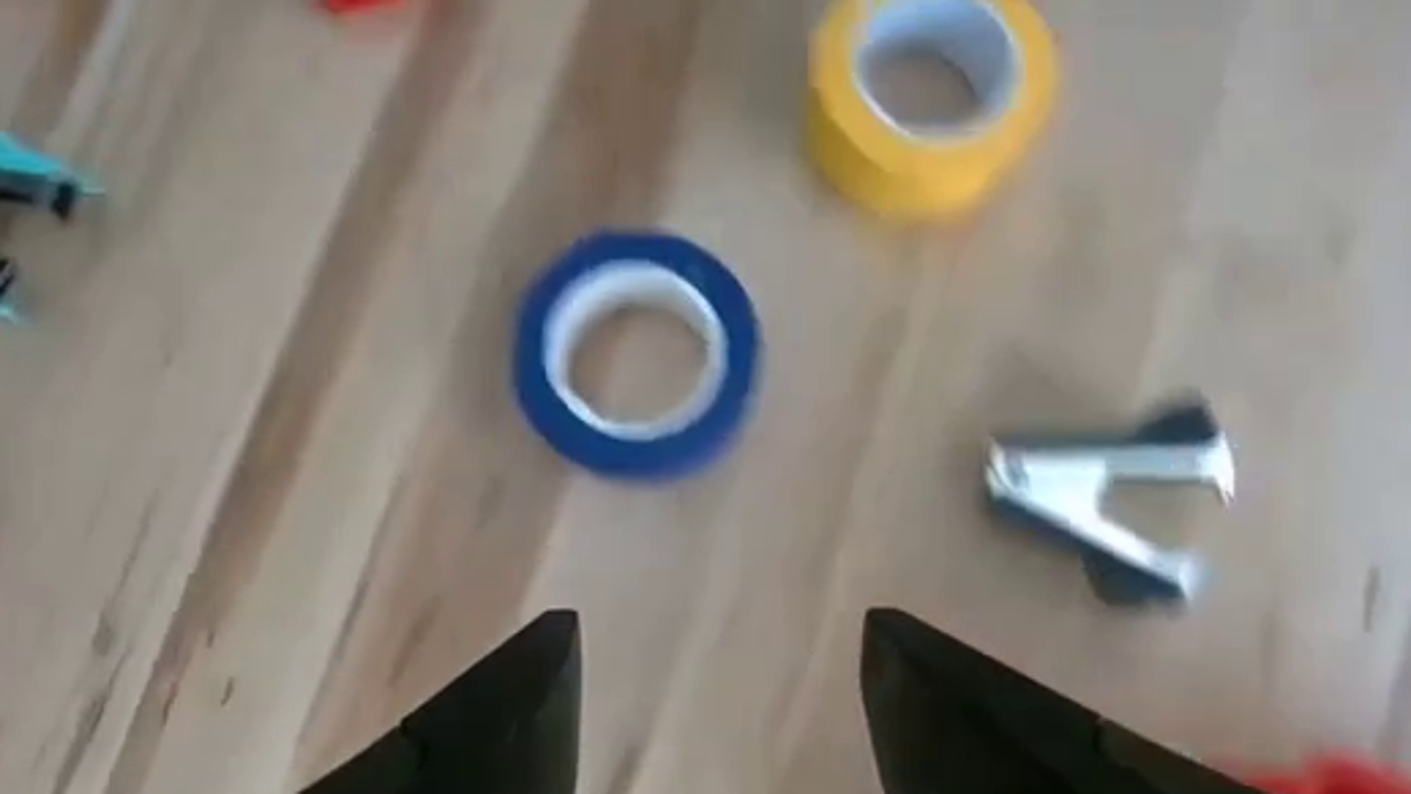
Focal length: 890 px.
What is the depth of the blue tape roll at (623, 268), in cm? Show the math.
Physical size ≈ 6.2 cm
Opposite edges: (621, 477), (652, 233)
Size in pixels = √((652 − 621)² + (477 − 233)²) = 246 px
Distance = focal length × physical size ÷ size in pixels = 890 × 6.2 ÷ 246 = 22.4 cm
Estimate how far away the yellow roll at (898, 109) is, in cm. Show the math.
Physical size ≈ 6.0 cm
Opposite edges: (811, 109), (1049, 109)
Size in pixels = 1049 − 811 = 238 px
Distance = focal length × physical size ÷ size in pixels = 890 × 6.0 ÷ 238 = 22.4 cm
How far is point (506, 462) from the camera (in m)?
0.24
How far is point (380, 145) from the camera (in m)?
0.25
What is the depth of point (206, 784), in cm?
23.1
